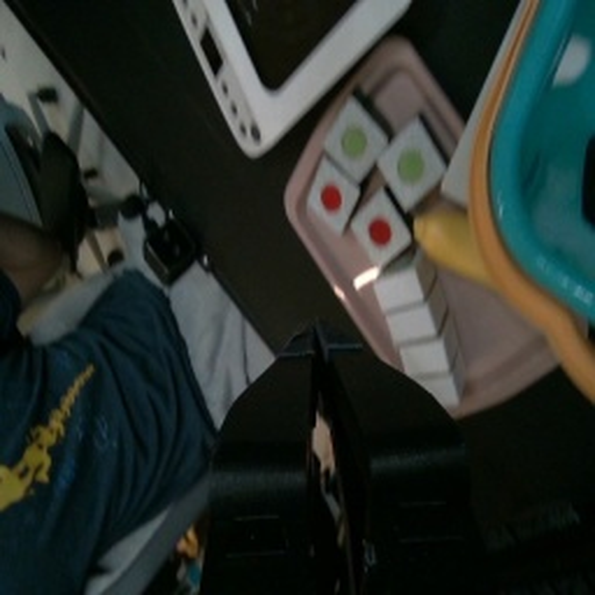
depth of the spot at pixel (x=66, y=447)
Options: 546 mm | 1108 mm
546 mm
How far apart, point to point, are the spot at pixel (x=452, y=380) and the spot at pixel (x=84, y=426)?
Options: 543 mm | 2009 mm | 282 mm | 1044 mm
543 mm
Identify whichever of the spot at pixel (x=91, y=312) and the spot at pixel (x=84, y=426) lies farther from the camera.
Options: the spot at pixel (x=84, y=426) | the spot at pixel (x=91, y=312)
the spot at pixel (x=91, y=312)
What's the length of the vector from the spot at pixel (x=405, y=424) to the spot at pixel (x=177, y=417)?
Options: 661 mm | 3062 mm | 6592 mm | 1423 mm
661 mm
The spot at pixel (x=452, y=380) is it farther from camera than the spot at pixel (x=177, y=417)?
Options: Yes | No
No
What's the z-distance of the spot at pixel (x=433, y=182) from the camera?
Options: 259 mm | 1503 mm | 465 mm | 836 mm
259 mm
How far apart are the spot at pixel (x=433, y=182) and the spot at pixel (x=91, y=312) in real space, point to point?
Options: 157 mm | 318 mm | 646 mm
646 mm
